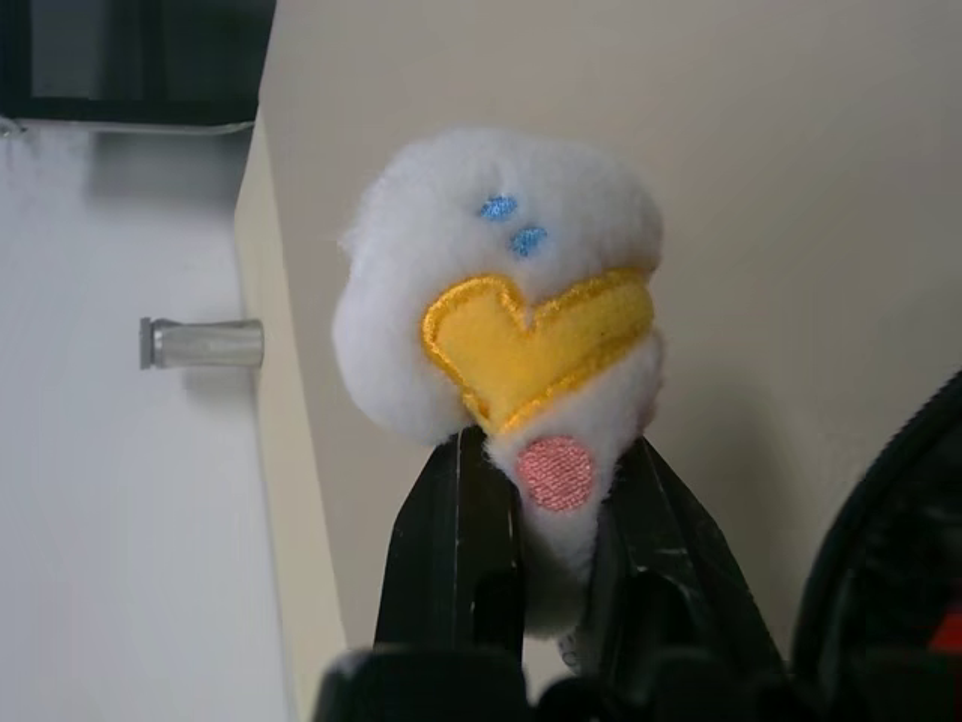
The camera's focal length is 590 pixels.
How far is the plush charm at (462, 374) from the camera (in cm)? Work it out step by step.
Physical size ≈ 4.2 cm
Opposite edges: (338, 358), (654, 399)
Size in pixels = √((654 − 338)² + (399 − 358)²) = 319 px
Distance = focal length × physical size ÷ size in pixels = 590 × 4.2 ÷ 319 = 7.8 cm
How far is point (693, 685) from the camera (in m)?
0.052
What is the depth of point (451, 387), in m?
0.076
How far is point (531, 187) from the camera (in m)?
0.074
